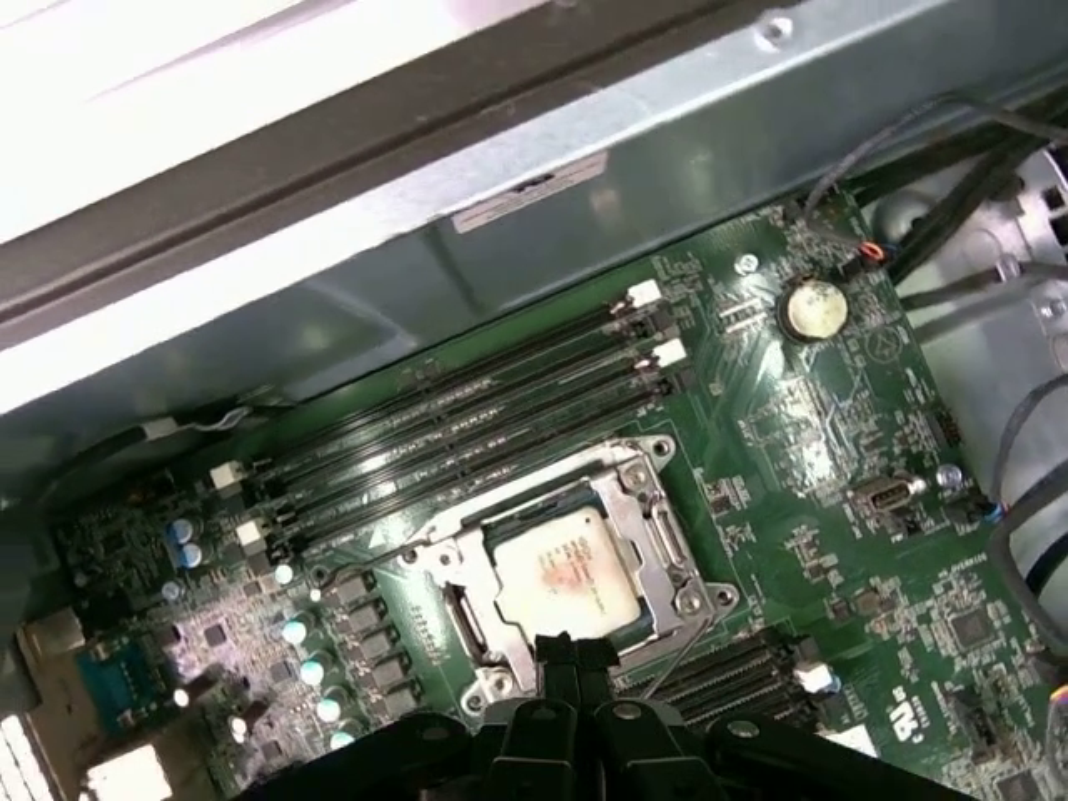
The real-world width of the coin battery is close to 2.3 centimetres.
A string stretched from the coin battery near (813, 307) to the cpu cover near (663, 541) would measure 9.3 centimetres.
